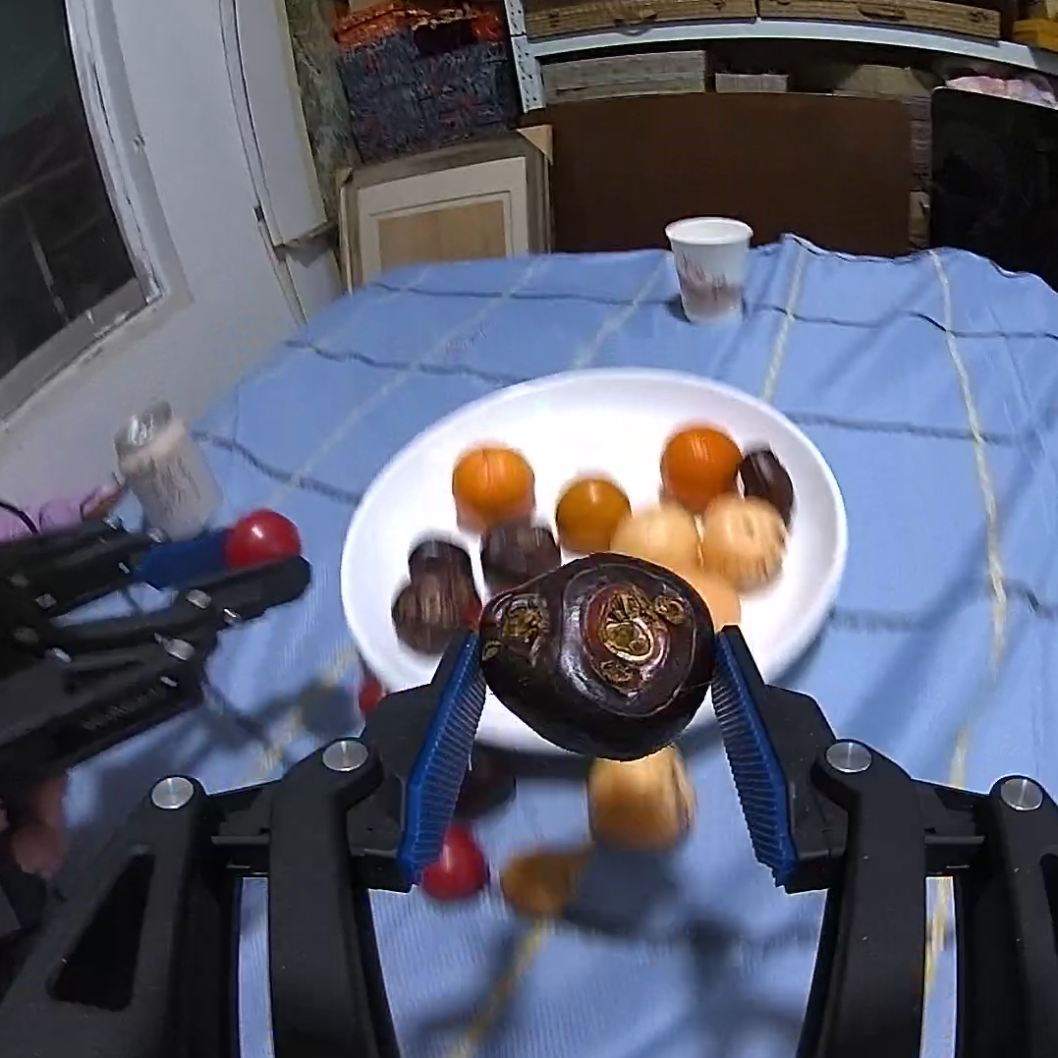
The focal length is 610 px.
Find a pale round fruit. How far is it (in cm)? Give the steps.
Location: (746, 534)
Opposite edges: (702, 535), (784, 551)
Size in pixels = sqrt((784 - 702)**2 + (551 - 535)**2) = 84 px
True size ~ 3.9 cm
Depth = focal length * true size / size in pixels = 610 * 3.9 / 84 = 28.3 cm
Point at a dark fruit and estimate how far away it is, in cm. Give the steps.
Location: (598, 654)
Opposite edges: (481, 656), (712, 656)
Size in pixels = 712 - 481 = 231 px
True size ~ 4.4 cm
Depth = focal length * true size / size in pixels = 610 * 4.4 / 231 = 11.6 cm
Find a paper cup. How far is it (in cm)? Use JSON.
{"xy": [707, 247], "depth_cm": 46.8}
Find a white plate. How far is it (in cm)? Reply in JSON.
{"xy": [598, 419], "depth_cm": 39.3}
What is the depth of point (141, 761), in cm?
23.9
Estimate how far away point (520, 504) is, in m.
0.33
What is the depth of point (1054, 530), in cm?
26.5
